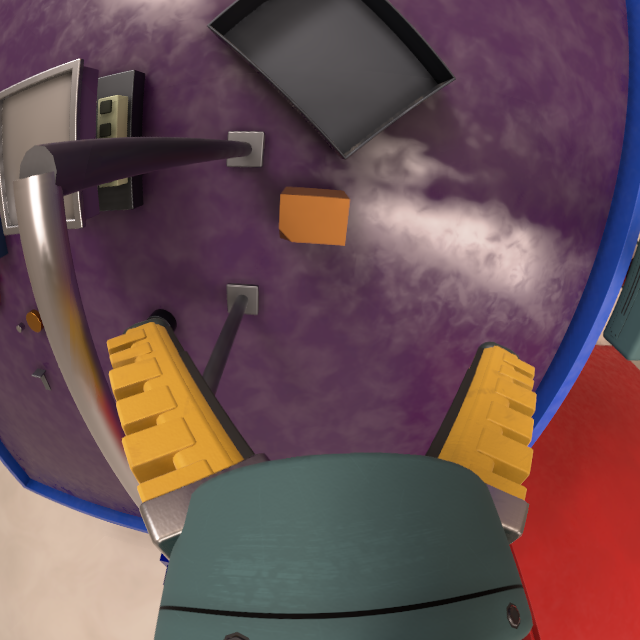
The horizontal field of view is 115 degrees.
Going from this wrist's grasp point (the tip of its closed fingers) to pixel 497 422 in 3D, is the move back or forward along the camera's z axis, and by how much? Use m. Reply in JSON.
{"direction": "back", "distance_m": 0.044}

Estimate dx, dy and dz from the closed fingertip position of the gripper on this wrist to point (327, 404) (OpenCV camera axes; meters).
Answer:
(0.010, 0.130, 0.425)

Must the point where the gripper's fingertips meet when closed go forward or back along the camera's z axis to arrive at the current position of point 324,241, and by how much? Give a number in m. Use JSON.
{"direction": "forward", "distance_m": 0.210}

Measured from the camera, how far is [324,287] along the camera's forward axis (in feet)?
1.412

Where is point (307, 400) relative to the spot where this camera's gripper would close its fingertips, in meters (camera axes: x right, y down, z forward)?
(-0.024, 0.121, 0.419)

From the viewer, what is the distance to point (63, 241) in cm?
7.0

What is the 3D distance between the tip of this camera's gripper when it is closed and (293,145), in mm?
313

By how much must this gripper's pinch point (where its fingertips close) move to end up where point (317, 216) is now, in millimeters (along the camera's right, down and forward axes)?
(-5, -122, 196)

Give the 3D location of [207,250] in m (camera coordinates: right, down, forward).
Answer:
(-0.149, -0.092, 0.398)

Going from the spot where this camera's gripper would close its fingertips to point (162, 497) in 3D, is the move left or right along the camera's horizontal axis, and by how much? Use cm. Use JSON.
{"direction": "left", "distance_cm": 3.1}

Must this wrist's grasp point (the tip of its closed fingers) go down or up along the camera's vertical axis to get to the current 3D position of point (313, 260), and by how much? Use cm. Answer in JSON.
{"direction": "up", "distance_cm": 9.4}

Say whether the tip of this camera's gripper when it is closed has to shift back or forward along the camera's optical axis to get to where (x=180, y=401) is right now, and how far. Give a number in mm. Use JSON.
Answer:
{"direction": "back", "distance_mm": 46}

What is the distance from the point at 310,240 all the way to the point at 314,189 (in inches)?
2.95

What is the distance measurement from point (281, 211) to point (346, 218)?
0.219 ft

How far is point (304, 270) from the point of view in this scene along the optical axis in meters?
0.417

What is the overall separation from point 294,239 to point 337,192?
8.0cm

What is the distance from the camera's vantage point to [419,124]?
1.054 feet

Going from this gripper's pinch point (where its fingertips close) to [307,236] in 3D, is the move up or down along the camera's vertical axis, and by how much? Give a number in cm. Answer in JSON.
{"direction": "up", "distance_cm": 10.4}

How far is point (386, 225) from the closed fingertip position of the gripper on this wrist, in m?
0.314

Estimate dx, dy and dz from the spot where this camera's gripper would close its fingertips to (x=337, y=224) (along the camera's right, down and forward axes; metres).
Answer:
(0.015, -0.115, 0.201)
